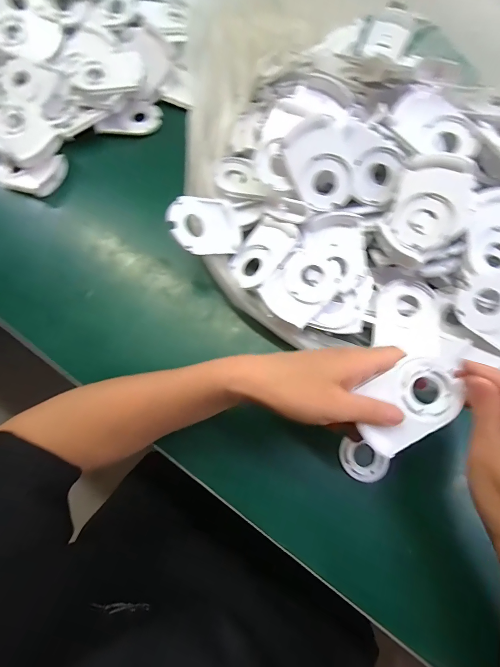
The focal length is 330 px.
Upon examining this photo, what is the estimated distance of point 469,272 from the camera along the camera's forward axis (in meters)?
0.309

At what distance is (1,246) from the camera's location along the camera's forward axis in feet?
1.264

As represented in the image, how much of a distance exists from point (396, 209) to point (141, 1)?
44.3 centimetres

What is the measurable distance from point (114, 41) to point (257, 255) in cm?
34.9

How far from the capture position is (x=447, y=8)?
0.311 m

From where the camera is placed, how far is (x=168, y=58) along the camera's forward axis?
44.5cm

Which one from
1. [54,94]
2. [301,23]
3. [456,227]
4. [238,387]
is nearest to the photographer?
[238,387]

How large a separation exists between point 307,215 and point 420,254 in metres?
0.114

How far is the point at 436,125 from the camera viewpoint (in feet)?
1.064

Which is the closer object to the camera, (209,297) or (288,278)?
(288,278)

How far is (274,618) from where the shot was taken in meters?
0.287

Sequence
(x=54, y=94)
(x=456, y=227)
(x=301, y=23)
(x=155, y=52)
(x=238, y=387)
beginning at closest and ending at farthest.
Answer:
(x=238, y=387), (x=456, y=227), (x=301, y=23), (x=54, y=94), (x=155, y=52)

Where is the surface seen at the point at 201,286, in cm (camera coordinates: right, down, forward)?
(-6.1, -5.9, 41.3)

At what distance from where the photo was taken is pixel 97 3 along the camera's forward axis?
1.409 ft

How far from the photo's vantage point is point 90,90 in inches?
15.69

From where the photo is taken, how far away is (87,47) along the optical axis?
43.5 centimetres

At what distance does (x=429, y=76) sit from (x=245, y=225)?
0.747 feet

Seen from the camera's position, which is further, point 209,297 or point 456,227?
point 209,297

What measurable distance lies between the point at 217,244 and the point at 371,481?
0.902 ft

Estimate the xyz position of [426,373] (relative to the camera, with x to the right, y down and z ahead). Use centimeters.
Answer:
(13.6, 3.1, 25.4)

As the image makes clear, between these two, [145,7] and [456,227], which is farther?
[145,7]

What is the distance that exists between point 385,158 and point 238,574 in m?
0.420

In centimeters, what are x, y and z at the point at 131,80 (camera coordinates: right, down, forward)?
(-14.4, -30.9, 40.2)
